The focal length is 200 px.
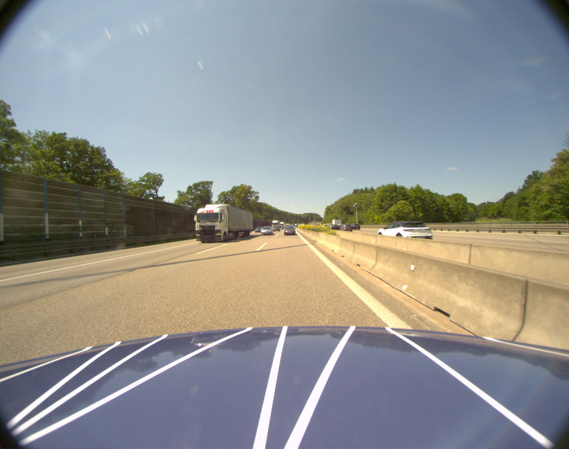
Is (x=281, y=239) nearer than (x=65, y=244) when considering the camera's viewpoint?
No

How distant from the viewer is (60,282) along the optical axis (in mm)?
6638

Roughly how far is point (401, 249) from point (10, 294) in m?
12.5

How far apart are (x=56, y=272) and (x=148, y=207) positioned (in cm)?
1545

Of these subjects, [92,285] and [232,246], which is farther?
[232,246]

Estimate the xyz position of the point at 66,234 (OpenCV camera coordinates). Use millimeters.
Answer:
(-15046, 558, 13724)

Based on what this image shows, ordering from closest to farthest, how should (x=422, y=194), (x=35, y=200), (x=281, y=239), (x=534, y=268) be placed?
(x=534, y=268) < (x=35, y=200) < (x=281, y=239) < (x=422, y=194)

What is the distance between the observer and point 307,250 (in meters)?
13.0

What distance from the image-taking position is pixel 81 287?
595 centimetres

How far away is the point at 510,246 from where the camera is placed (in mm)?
11335

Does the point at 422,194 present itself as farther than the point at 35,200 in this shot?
Yes

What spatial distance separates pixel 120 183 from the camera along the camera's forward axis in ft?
127

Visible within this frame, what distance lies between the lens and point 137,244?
19.6 metres

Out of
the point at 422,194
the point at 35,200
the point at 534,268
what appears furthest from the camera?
the point at 422,194

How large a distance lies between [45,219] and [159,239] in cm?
903

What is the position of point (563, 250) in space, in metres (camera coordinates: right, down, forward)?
(13.26, 1.14, 9.53)

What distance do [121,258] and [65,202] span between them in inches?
280

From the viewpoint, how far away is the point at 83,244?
14816 millimetres

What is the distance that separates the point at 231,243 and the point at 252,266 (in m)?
12.0

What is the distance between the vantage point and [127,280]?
21.9 ft

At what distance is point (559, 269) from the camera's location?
11.0ft

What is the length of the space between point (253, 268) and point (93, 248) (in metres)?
13.7

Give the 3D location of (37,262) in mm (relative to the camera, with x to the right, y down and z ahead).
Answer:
(-13105, 1875, 10558)
